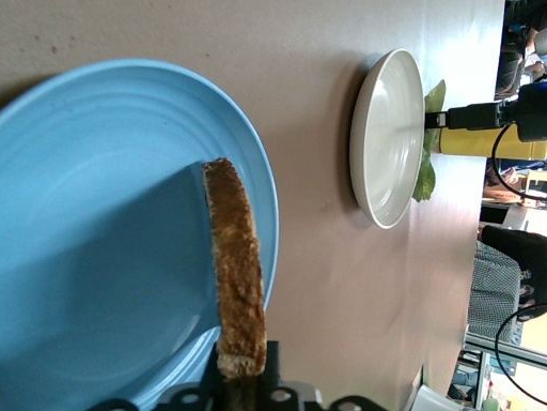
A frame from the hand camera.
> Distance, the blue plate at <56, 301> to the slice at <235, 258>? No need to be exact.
roughly 9 centimeters
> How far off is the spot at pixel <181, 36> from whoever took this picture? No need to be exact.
That's 23 centimeters.
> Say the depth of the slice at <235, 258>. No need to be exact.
Estimated at 14 centimeters.
